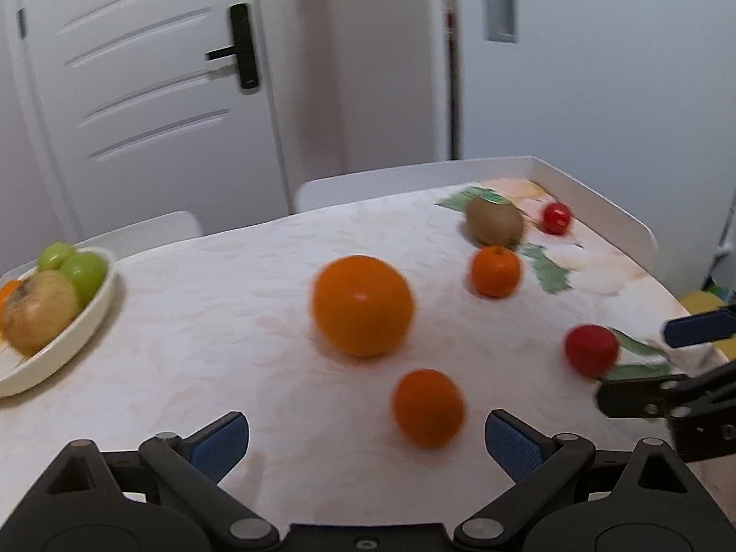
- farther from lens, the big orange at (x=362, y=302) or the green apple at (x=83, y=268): The green apple.
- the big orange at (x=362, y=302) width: 6 cm.
